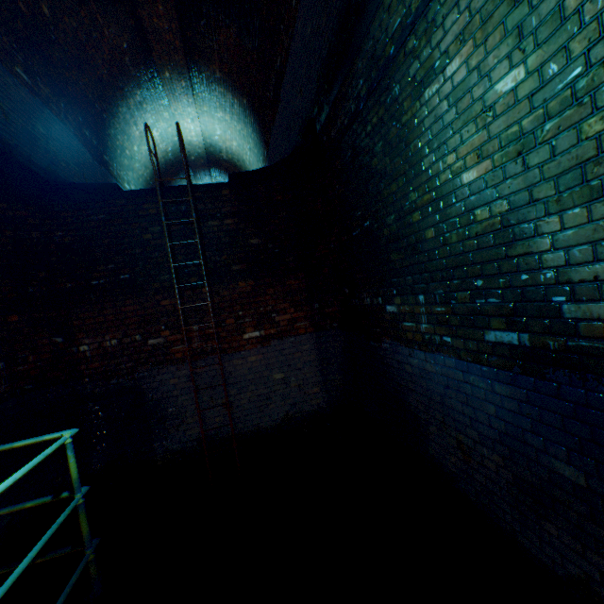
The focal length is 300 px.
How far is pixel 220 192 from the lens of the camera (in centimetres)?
484

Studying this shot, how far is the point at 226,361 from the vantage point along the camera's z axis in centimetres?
484

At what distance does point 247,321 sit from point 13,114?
16.2 ft

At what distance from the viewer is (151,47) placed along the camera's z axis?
7586 millimetres

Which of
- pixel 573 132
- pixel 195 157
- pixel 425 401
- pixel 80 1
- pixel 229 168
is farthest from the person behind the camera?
pixel 229 168

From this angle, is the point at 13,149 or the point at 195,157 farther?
the point at 195,157

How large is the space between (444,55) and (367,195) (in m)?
1.52

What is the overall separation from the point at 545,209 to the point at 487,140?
1.97 ft

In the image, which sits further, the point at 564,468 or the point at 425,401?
the point at 425,401

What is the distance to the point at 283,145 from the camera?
710cm

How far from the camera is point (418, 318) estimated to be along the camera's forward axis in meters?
2.95

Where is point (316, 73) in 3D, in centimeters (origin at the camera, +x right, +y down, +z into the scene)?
(21, -333, 440)

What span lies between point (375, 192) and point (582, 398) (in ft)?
8.36

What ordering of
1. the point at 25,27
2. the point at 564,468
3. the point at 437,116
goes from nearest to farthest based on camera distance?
the point at 564,468, the point at 437,116, the point at 25,27

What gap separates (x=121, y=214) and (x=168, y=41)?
5.98m

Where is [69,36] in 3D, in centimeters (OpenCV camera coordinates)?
(-477, -545, 619)

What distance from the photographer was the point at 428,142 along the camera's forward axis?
2.40 meters

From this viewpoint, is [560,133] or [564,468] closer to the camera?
[560,133]

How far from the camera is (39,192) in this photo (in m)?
4.27

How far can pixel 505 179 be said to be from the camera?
5.97ft

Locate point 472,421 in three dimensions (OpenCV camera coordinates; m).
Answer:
(1.39, 0.97, 2.46)

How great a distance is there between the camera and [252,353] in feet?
16.2

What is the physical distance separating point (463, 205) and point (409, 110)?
1.04m
